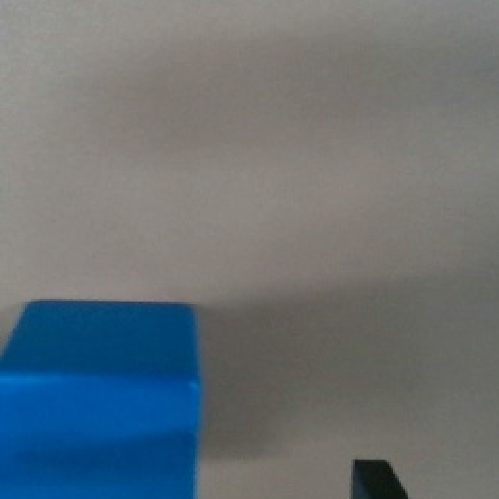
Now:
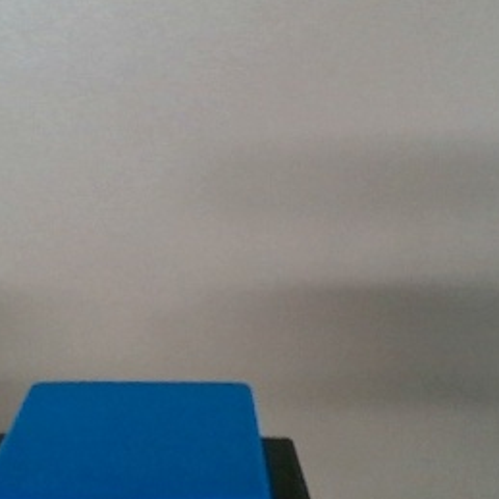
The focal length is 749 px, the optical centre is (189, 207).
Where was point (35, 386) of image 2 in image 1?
moved
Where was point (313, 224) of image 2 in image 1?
out of view
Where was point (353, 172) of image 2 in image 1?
out of view
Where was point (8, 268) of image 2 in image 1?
out of view
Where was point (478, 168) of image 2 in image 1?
out of view
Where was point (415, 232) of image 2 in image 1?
out of view
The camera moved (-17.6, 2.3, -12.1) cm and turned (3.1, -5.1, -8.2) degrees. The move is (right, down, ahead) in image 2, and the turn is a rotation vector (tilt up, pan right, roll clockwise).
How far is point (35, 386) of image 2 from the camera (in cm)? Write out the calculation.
In image 1: it moved, so can't triangulate
Estimated depth ≈ 16.7 cm
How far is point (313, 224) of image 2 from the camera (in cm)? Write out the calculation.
In image 1: out of view, so can't triangulate
Estimated depth ≈ 34.9 cm
